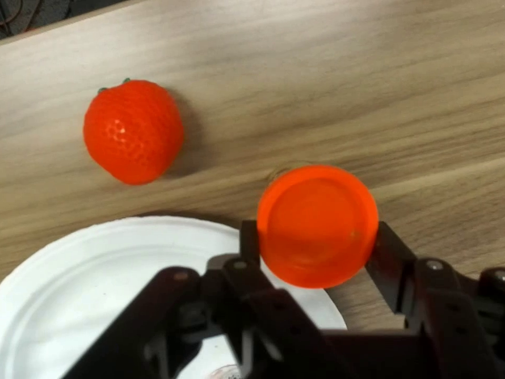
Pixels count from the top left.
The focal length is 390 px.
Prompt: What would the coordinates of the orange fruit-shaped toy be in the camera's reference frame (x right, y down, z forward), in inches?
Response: -1.8, -1.0, 6.2

